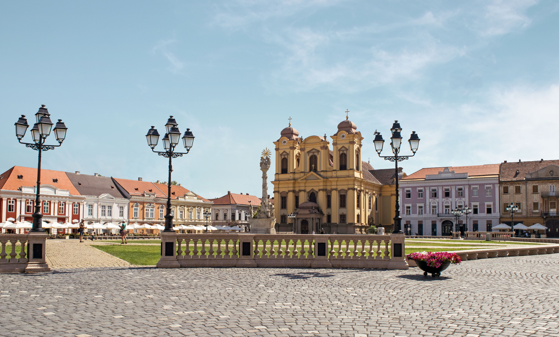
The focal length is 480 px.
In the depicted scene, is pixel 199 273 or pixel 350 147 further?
pixel 350 147

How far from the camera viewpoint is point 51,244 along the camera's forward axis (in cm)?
3560

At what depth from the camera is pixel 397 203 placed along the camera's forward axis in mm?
16656

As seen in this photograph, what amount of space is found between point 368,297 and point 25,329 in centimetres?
624

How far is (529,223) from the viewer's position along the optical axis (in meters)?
66.1

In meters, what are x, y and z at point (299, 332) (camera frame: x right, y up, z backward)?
(0.28, -2.34, -6.83)

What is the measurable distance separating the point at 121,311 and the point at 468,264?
47.7 feet

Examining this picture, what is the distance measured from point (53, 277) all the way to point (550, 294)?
1255cm

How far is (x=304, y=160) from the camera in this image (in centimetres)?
7455

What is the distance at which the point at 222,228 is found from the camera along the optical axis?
231 ft

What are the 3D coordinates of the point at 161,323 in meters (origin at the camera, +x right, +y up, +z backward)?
(-1.80, -2.38, -7.35)

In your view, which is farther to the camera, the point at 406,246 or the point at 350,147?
the point at 350,147

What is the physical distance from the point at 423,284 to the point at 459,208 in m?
59.9

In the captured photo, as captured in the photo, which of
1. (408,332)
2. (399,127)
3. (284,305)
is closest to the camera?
(408,332)

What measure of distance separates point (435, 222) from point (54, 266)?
205 feet

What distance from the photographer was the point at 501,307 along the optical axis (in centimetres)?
887

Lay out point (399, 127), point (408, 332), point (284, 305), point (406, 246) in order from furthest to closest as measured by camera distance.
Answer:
point (406, 246) > point (399, 127) > point (284, 305) > point (408, 332)

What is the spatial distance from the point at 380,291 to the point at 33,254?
10.6 metres

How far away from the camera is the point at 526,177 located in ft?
219

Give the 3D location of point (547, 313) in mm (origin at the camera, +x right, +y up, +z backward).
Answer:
(4630, -2511, -8263)

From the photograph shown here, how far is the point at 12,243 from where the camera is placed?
48.8 ft

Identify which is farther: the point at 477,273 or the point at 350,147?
the point at 350,147

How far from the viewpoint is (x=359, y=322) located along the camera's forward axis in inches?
296
